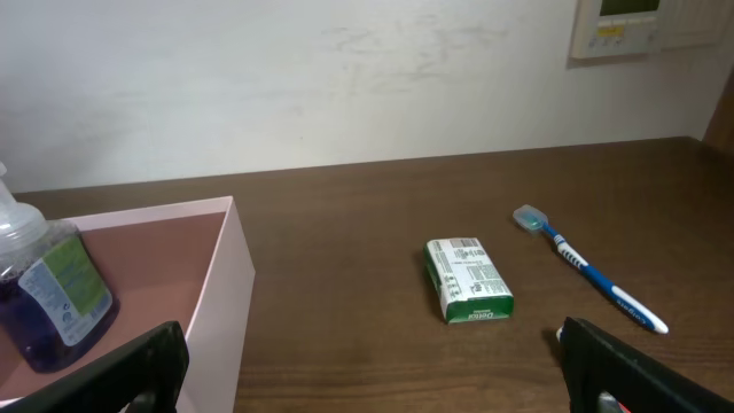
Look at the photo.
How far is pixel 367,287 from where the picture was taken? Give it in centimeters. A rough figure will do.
~36 cm
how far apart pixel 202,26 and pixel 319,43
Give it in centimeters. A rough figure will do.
~17 cm
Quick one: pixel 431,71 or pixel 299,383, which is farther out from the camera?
pixel 431,71
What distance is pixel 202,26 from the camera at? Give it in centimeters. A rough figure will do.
~52 cm
